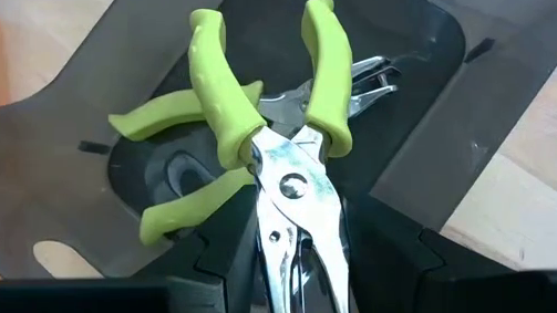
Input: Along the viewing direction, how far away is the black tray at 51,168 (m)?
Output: 0.198
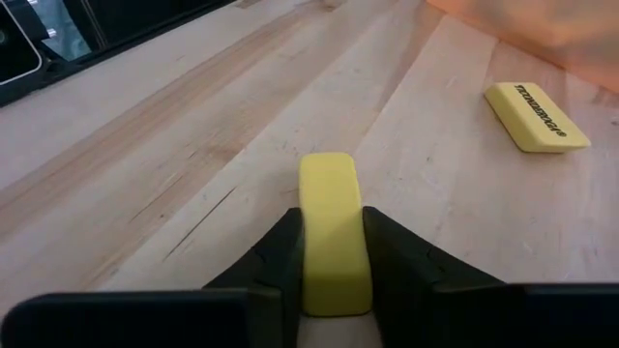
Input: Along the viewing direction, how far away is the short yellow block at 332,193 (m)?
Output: 0.109
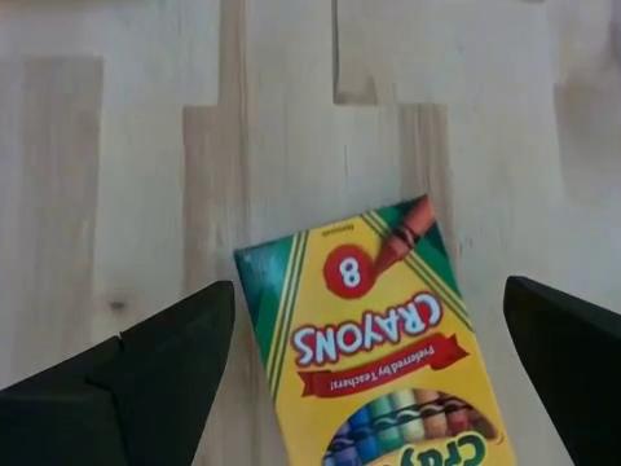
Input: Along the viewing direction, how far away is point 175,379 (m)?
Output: 0.076
